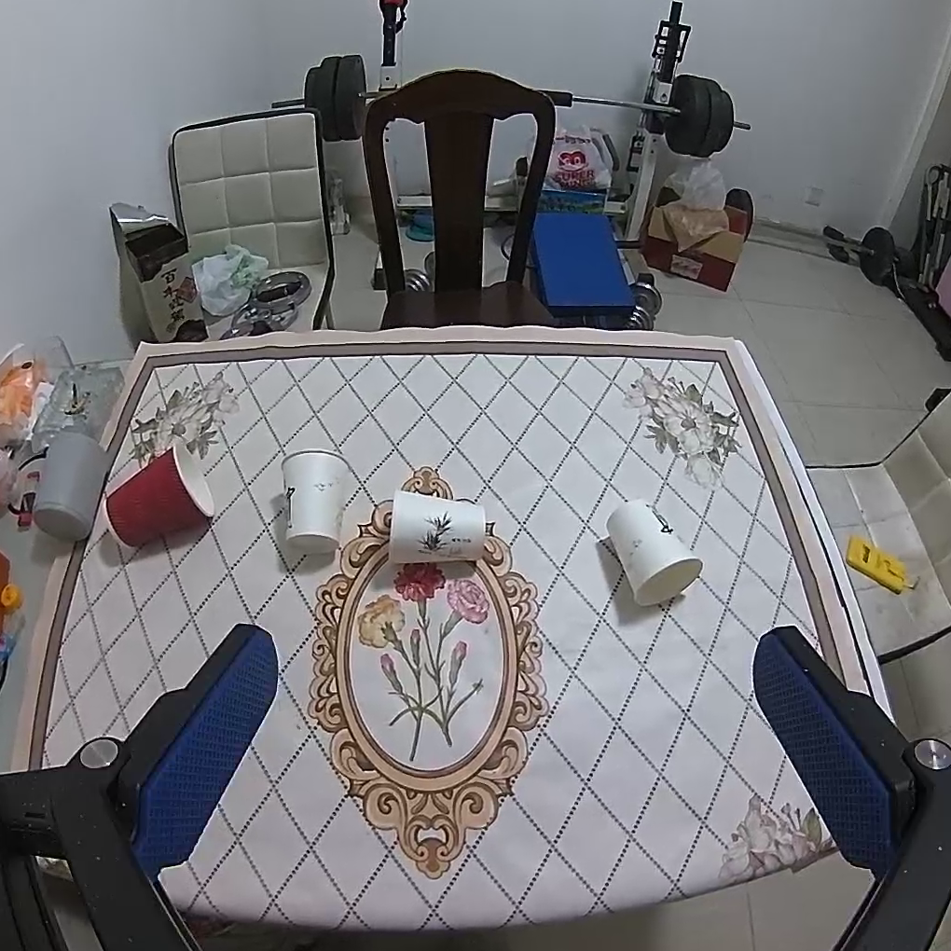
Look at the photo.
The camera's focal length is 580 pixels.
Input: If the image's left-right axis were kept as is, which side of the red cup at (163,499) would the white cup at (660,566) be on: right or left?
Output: Right
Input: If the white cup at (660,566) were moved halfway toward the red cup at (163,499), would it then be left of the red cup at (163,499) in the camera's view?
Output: No
